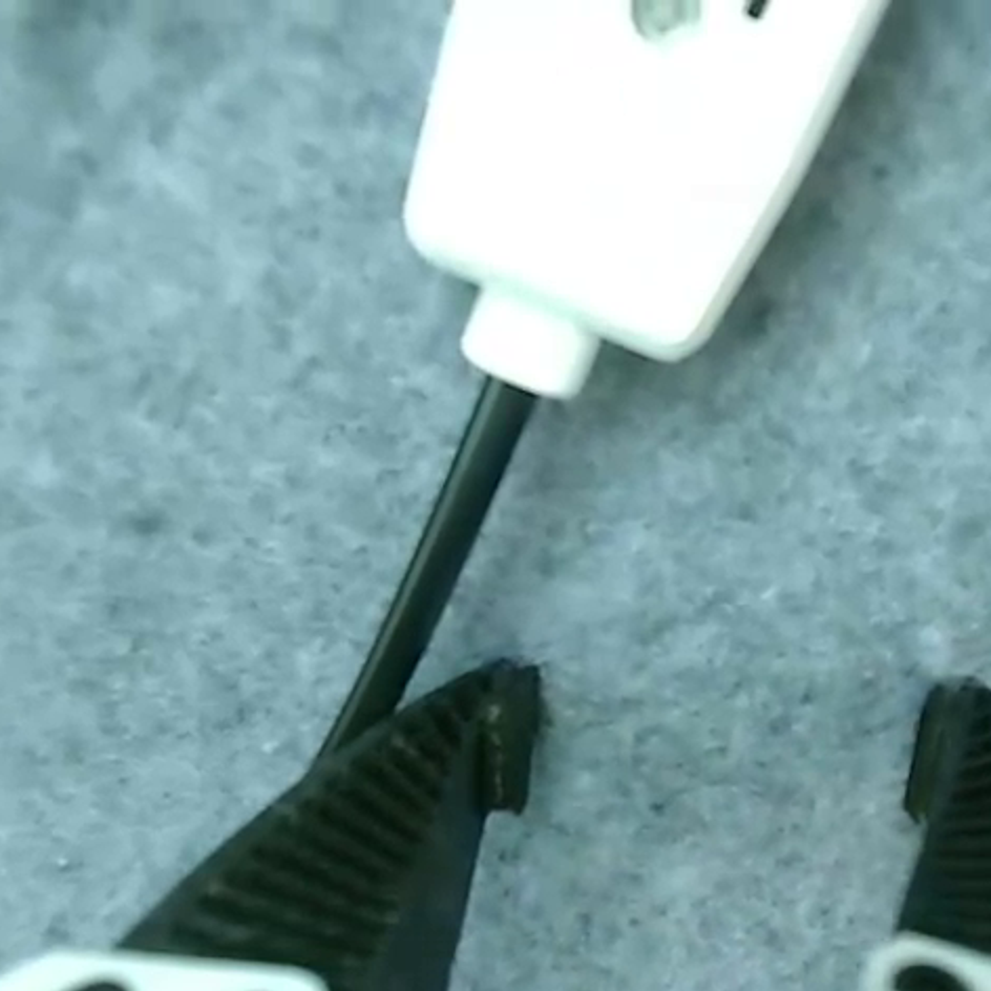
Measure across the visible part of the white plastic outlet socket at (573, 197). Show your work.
Real size ≈ 4.1 cm
Edge pixels: (408, 197), (790, 197)
Size in pixels = 790 - 408 = 382 px
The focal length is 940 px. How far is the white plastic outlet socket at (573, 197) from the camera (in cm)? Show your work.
Distance = focal length × real size / size in pixels = 940 × 4.1 / 382 = 10.1 cm
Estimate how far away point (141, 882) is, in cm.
16.8
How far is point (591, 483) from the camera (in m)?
0.139
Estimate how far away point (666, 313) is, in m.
0.105
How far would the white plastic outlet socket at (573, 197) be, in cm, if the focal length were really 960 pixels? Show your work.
Distance = focal length × real size / size in pixels = 960 × 4.1 / 382 = 10.3 cm
